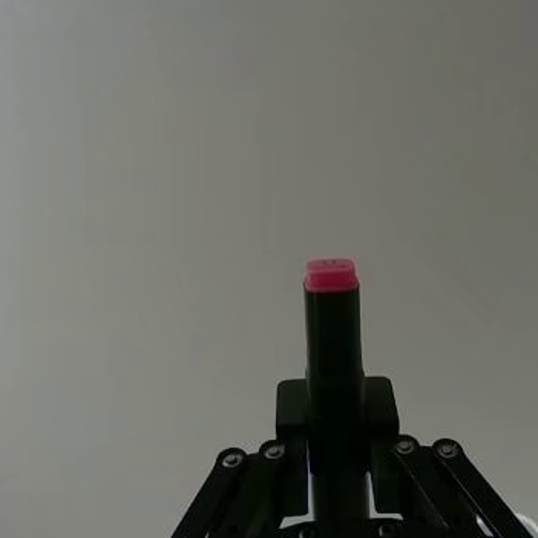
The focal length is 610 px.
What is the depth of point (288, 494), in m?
0.147
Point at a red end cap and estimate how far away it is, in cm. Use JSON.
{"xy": [328, 273], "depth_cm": 15.4}
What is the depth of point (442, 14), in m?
0.295
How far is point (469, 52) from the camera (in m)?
0.299
